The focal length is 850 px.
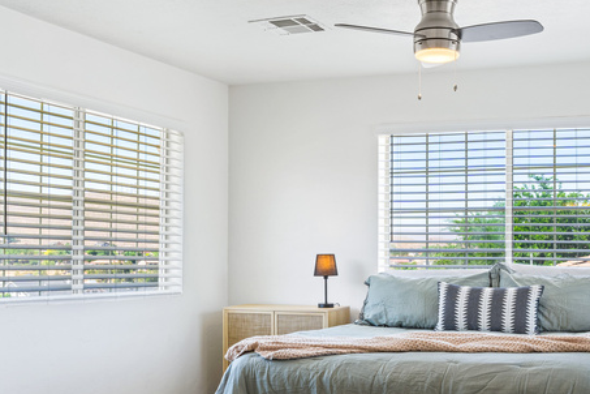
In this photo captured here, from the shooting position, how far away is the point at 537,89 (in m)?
5.59

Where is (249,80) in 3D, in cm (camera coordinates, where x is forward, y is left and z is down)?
(630, 32, -83)

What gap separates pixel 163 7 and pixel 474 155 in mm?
2361

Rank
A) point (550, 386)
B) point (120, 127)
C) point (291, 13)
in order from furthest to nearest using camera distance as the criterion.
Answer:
1. point (120, 127)
2. point (291, 13)
3. point (550, 386)

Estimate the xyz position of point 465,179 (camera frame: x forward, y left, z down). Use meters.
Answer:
(5.80, -1.18, -0.12)

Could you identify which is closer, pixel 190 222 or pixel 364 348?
pixel 364 348

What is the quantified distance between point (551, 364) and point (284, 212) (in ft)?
10.0

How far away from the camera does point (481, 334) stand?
4496mm

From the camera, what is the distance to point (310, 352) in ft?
12.8

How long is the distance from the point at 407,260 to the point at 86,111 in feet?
7.64

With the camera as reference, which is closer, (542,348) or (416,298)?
(542,348)

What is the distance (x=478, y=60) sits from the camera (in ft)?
18.0

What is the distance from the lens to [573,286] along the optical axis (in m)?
4.88

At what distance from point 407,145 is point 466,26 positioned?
1.70 meters

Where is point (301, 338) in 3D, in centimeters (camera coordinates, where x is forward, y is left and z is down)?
(437, -4, 74)

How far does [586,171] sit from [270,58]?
7.14 feet

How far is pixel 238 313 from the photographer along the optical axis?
589cm

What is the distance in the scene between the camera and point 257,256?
250 inches

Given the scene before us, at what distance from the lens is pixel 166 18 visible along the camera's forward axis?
4779 mm

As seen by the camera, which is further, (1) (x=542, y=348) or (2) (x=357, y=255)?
(2) (x=357, y=255)

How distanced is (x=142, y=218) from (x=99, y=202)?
41cm

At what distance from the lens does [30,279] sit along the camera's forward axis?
4706 millimetres

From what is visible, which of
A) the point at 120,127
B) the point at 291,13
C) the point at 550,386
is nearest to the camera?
the point at 550,386
